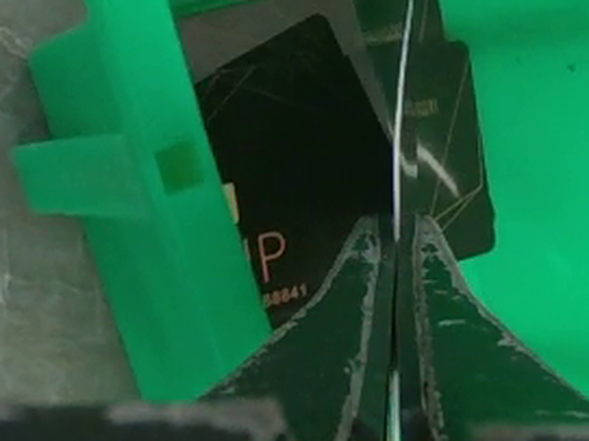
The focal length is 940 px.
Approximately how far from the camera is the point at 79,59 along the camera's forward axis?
17.6 centimetres

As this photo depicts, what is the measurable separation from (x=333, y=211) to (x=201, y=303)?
0.266 feet

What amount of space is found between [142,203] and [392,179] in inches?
3.74

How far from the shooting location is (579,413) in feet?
0.25

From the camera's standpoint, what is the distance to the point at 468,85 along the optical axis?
0.752 feet

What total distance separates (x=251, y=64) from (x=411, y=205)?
0.05 meters

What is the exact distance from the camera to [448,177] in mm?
230

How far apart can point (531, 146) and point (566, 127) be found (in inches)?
0.49

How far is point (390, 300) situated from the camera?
0.11 meters

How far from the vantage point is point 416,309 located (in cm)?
10.6

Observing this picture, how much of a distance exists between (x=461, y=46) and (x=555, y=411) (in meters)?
0.17

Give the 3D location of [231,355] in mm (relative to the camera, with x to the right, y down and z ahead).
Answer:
(-9, 20, 145)

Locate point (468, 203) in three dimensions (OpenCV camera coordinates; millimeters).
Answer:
(44, -4, 232)

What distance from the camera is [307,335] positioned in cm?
9.9

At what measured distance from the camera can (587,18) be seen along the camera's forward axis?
7.74 inches

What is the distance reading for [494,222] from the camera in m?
0.24

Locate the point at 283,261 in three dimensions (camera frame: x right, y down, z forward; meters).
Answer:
(-0.002, 0.009, 0.211)
